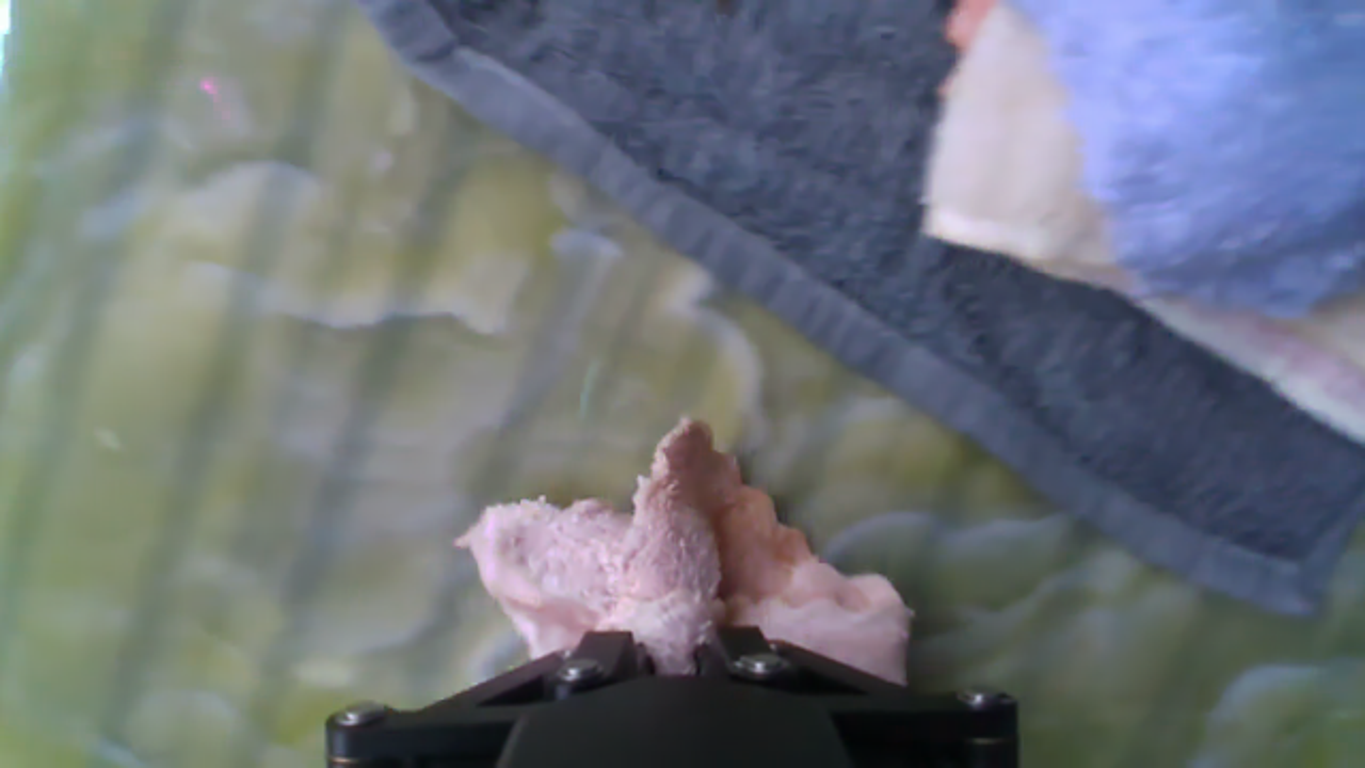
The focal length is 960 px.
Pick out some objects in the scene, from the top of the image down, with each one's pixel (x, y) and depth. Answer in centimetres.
1. blue cloth: [1225, 139], 18.1 cm
2. dark gray towel: [779, 146], 24.7 cm

